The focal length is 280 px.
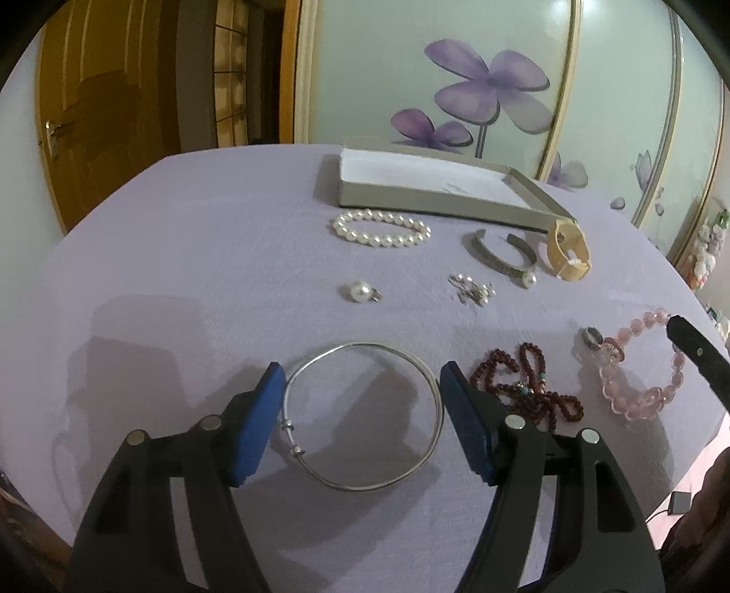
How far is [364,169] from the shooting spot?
0.347 meters

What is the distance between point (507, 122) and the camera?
67.1 centimetres

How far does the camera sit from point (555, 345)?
15.9 centimetres

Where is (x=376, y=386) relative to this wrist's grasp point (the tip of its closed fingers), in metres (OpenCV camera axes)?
(0.006, 0.008, 0.001)

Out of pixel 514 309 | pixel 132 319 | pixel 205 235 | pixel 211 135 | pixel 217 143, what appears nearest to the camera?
pixel 132 319

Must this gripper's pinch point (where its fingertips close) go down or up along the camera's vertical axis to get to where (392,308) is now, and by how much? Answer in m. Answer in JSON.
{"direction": "up", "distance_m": 0.028}

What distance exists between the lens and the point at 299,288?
17.6 centimetres

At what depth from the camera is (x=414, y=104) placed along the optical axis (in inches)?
25.82

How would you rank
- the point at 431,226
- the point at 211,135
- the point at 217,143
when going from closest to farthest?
1. the point at 431,226
2. the point at 211,135
3. the point at 217,143

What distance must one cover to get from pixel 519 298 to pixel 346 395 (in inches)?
5.87

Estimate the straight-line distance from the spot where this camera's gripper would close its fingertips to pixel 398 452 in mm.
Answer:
42

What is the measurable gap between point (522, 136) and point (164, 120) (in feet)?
5.927

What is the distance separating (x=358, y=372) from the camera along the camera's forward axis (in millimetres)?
137

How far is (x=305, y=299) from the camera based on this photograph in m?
0.169

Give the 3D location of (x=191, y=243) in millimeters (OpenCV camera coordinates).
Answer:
(-147, -47, 203)

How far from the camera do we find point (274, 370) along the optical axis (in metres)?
0.106

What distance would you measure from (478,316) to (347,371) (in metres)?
0.094

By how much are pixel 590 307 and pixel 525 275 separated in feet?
0.263

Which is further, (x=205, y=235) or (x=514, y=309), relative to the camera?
(x=205, y=235)

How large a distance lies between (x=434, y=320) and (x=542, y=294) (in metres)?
0.111

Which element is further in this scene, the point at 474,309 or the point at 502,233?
the point at 502,233

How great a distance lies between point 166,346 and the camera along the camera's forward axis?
0.131 m

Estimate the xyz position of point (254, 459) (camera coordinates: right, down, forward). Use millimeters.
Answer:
(-33, 49, 70)

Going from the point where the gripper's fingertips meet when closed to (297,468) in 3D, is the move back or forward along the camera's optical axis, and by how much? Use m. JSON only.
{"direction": "back", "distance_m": 0.032}

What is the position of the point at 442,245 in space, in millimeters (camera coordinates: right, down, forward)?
(67, -45, 229)

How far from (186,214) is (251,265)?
131 mm

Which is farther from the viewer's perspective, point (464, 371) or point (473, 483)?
point (464, 371)
